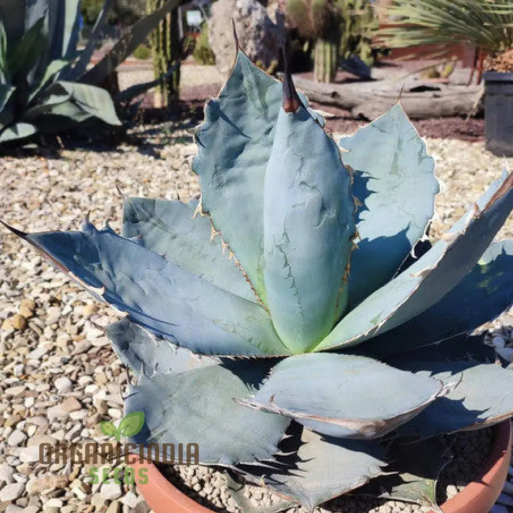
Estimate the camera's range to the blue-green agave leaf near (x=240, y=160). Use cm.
The blue-green agave leaf near (x=240, y=160) sits about 108 centimetres away.

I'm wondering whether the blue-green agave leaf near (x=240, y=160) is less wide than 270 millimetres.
yes

